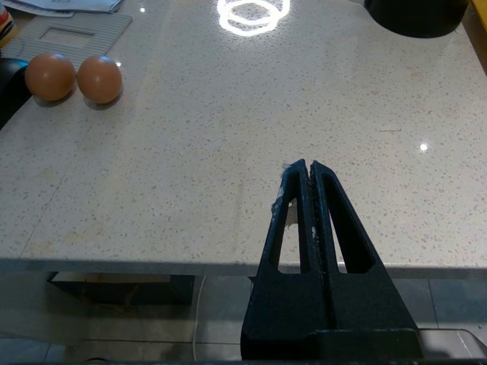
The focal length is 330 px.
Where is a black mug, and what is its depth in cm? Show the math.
Location: (416, 18)
Opposite edges: (373, 19), (461, 19)
Apparent size = 461 - 373 = 88 px
True size ~ 11.6 cm
Depth = focal length * true size / apparent size = 330 * 11.6 / 88 = 43.5 cm
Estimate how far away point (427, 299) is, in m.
1.075
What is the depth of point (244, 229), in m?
0.298
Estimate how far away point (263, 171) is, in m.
0.331
